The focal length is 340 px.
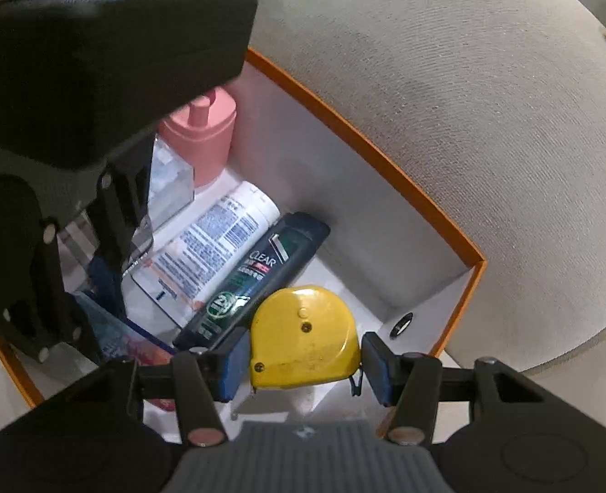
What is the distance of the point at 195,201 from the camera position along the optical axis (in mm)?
247

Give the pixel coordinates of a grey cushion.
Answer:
[473,109]

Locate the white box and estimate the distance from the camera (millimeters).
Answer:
(359, 205), 207 millimeters

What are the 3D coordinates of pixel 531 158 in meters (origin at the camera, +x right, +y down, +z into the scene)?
(0.161, -0.065, 0.198)

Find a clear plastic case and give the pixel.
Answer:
[167, 186]

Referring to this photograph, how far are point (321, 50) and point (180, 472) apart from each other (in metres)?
0.29

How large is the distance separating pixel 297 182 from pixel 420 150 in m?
0.10

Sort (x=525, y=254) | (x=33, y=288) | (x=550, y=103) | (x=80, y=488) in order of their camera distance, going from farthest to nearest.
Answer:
(x=525, y=254) > (x=550, y=103) > (x=33, y=288) > (x=80, y=488)

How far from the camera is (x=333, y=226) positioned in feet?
0.77

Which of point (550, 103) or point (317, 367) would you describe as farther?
point (550, 103)

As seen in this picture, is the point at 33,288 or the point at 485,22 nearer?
the point at 33,288

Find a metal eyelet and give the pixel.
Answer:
[401, 324]

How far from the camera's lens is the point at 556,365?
0.23 meters

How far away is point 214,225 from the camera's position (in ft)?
0.78

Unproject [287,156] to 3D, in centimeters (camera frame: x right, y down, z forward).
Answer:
(-1.0, -6.0, 22.2)

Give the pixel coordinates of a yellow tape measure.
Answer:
(308, 337)

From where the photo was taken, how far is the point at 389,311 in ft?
0.80

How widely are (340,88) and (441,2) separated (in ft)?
0.36

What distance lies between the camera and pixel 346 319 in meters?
0.13

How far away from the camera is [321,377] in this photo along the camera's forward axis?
0.408 feet

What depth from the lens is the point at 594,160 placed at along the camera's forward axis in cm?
17.1

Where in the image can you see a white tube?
(217, 241)

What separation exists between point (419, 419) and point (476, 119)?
8.66 inches
